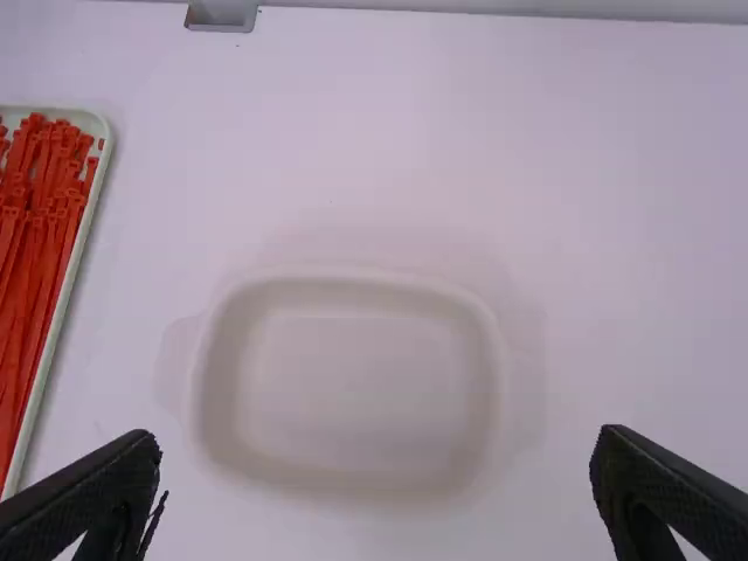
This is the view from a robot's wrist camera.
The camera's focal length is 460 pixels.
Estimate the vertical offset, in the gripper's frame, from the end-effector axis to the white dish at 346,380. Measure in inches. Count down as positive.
4.8
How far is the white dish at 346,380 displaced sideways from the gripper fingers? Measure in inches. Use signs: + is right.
-0.8
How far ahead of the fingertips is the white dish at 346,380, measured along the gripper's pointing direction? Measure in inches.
7.3
